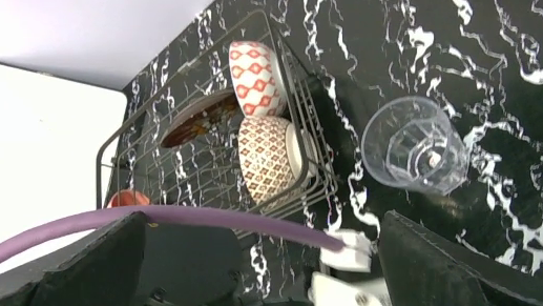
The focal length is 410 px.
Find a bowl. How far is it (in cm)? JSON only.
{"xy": [252, 59], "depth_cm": 48.9}
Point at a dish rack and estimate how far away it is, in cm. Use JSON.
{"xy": [199, 174], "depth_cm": 70.0}
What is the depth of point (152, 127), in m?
0.84
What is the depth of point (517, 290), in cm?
7.7
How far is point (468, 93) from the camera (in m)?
0.43
